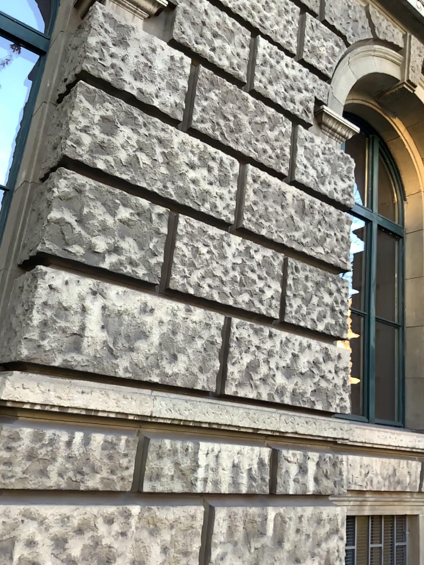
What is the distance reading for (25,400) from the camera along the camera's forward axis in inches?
84.3

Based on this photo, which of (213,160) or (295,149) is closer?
(213,160)

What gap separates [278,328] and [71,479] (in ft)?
4.98

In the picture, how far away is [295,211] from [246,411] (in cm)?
139

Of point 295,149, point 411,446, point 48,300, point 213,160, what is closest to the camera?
point 48,300

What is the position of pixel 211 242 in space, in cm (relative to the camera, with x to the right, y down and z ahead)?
(0, -24, 292)

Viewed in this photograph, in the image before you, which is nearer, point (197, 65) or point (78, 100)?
point (78, 100)

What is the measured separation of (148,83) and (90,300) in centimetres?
132

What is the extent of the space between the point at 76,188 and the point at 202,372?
118 centimetres

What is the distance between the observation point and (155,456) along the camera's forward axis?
2.46 metres

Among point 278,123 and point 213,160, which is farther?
point 278,123

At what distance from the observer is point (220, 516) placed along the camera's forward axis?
8.66 ft

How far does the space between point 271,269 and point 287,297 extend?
0.22m

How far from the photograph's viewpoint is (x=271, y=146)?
3379 millimetres

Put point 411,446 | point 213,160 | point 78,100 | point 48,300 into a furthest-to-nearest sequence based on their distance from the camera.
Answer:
point 411,446 → point 213,160 → point 78,100 → point 48,300

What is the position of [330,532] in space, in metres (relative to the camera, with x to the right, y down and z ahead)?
(0.73, 1.55, 3.09)

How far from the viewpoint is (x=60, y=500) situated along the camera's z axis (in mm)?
2172

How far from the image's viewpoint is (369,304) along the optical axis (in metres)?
4.86

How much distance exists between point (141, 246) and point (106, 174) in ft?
1.36

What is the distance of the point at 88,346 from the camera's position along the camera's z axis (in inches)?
92.3

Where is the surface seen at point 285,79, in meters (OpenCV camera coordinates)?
(0.54, -1.48, 3.59)

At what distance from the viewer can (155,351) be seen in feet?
8.39

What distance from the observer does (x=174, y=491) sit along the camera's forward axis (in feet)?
8.28
